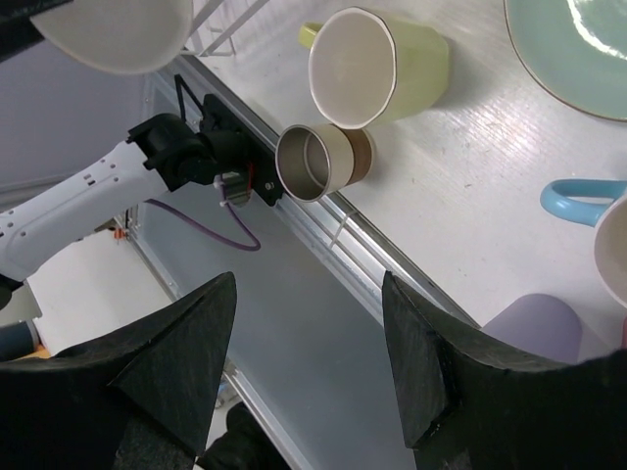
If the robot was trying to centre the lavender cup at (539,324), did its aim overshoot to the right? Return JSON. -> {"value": "no"}
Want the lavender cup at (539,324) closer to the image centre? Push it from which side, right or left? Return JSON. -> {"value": "right"}
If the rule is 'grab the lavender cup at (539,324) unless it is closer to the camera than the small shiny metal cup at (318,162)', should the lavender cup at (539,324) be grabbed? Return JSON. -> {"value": "no"}
